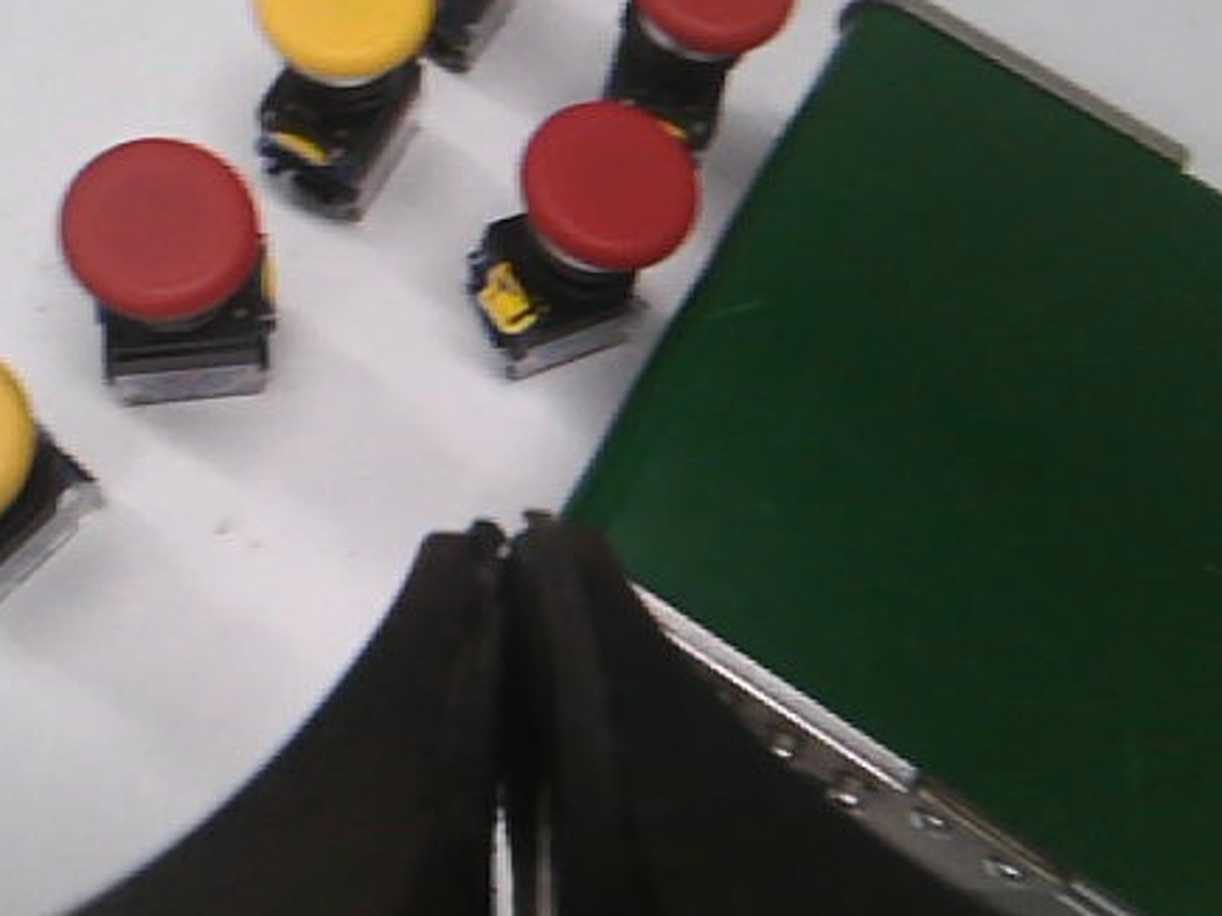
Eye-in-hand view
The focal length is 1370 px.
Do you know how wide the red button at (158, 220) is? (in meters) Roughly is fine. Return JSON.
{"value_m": 0.04}
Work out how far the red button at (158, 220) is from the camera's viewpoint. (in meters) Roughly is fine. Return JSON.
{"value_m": 0.27}
